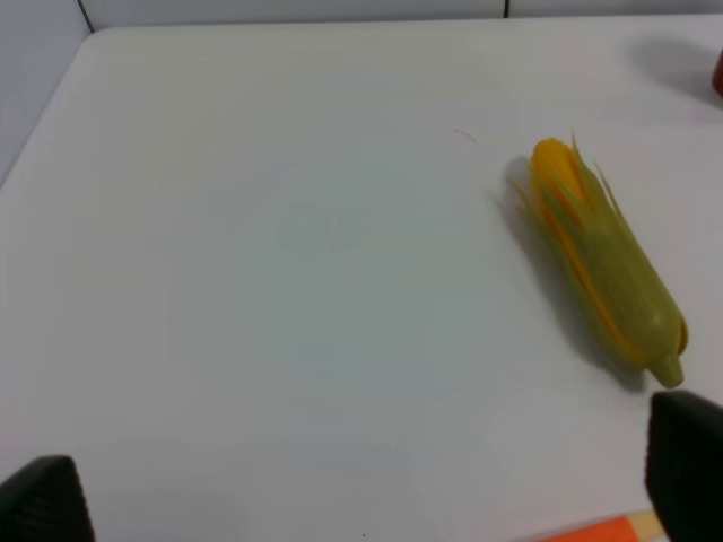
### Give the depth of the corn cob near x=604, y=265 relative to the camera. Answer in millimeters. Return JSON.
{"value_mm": 415}

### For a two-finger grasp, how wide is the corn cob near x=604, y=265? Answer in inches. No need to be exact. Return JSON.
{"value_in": 2}

